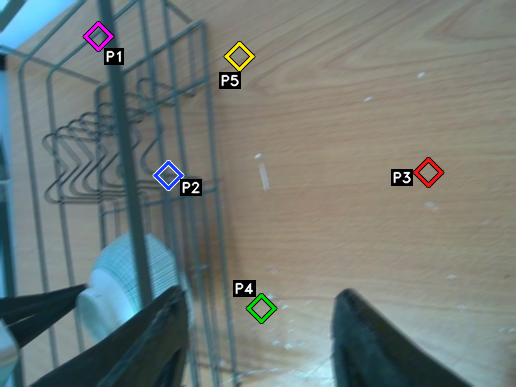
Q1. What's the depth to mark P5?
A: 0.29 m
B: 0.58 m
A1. A: 0.29 m

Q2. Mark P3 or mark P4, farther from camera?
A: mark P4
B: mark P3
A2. A: mark P4

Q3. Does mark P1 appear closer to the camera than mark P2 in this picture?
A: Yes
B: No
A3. B: No

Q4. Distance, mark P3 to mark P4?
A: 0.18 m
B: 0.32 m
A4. A: 0.18 m

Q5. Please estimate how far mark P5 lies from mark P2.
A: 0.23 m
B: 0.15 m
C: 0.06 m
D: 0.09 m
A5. B: 0.15 m

